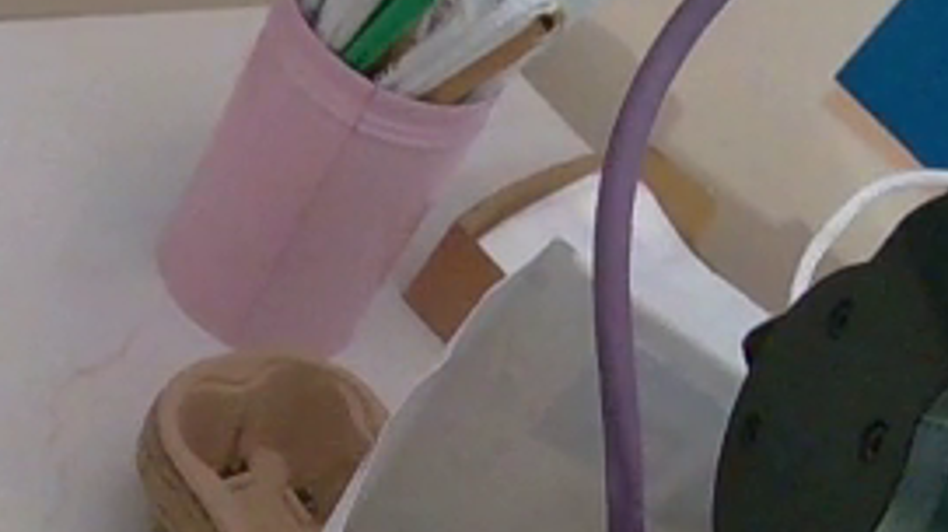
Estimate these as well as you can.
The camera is 16.7 inches above the table.
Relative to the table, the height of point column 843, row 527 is 12.4 inches.
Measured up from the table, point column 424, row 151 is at 5.2 inches.
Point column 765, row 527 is 11.7 inches above the table.
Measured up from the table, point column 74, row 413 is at 0.0 inches.
